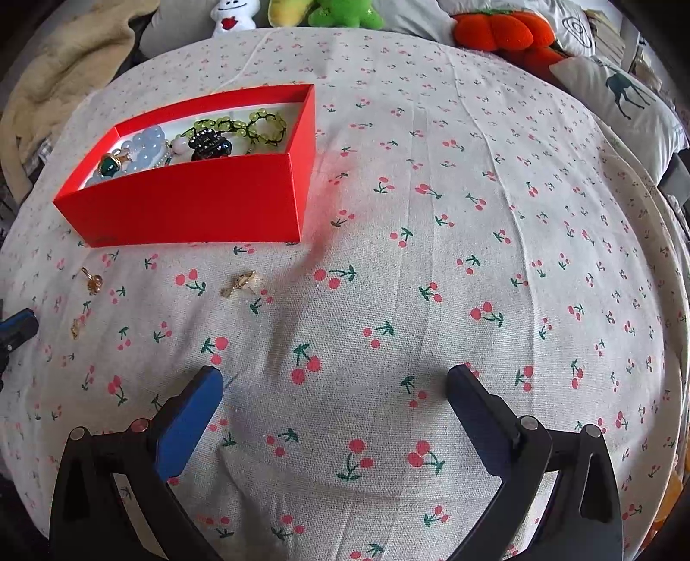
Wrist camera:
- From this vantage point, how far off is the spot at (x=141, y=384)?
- approx. 0.101 m
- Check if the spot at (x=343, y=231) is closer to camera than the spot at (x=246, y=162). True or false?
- false
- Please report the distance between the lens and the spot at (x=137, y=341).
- approx. 0.112 m
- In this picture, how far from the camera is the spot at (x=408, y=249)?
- approx. 0.133 m
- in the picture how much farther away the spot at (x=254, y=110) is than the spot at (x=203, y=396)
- approx. 0.058 m
